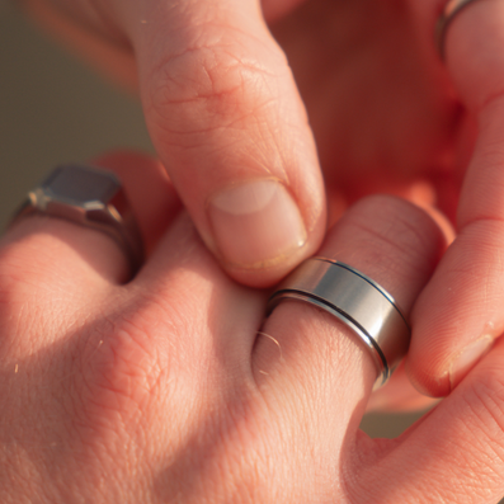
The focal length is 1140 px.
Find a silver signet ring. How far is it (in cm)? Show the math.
Location: (88, 206)
Edge pixels: (42, 182), (141, 235)
Apparent span = √((141 - 42)² + (235 - 182)²) = 112 px
True span ≈ 1.7 cm
Distance = focal length · true span / apparent span = 1140 · 1.7 / 112 = 17.3 cm
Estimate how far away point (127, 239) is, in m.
0.175
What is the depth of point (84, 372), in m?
0.150
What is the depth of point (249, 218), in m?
0.159
